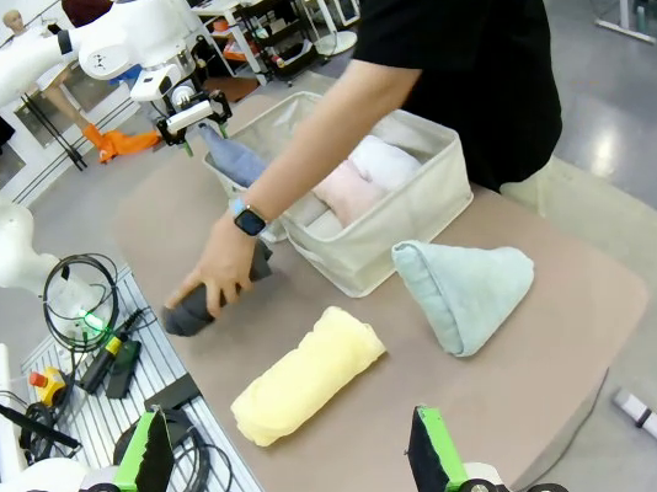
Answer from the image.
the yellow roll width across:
8.5 centimetres.
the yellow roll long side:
21.9 centimetres.
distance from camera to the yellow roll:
59.0 centimetres.
